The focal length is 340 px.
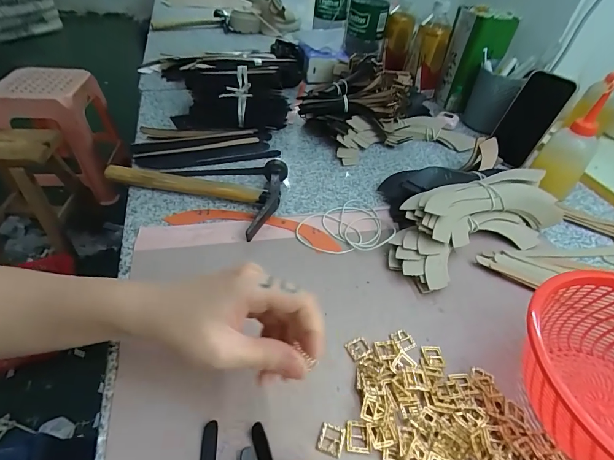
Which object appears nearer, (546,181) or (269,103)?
(546,181)

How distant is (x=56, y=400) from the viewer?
0.96 metres

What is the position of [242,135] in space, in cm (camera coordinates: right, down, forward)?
(-10.6, -15.7, 56.8)

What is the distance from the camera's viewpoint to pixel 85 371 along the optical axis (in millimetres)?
991

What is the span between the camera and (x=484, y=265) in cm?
40.4

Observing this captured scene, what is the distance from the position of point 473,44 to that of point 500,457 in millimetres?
649

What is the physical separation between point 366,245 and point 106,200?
56.20 inches

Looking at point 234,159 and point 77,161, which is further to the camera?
point 77,161

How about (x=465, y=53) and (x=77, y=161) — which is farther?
(x=77, y=161)

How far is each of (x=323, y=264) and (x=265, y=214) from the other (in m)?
0.10

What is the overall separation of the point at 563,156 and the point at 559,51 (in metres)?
0.23

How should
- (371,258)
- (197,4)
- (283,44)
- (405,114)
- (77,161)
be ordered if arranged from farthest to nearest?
(77,161) → (197,4) → (283,44) → (405,114) → (371,258)

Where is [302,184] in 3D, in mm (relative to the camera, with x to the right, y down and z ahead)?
(-7, -66, 500)

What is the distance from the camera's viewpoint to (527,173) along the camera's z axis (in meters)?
0.46

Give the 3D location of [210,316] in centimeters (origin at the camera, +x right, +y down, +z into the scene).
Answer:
(-6.2, 5.6, 22.2)

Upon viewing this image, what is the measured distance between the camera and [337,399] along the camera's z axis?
29.1 centimetres

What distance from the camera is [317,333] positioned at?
231 mm

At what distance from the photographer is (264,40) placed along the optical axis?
40.81 inches

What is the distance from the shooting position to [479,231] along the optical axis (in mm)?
434

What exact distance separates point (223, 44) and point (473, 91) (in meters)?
0.79

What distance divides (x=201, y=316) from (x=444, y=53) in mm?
699

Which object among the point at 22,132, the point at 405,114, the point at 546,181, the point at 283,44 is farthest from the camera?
the point at 22,132

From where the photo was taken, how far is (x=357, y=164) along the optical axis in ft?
1.79
